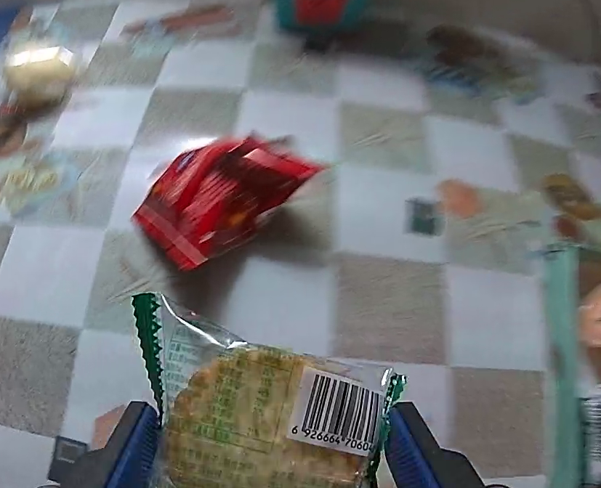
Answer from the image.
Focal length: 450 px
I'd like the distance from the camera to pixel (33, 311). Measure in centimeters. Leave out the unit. 21
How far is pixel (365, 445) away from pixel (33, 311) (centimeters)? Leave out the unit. 20
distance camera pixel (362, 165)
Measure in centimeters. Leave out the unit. 28
